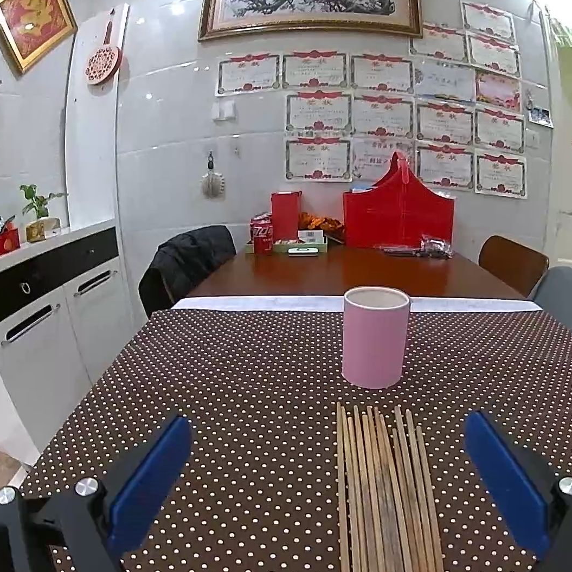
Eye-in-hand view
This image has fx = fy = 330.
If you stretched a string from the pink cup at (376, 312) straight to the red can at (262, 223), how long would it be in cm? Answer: 78.7 centimetres.
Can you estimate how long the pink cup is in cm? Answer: 13.2 centimetres.
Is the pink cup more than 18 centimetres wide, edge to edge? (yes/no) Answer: No.
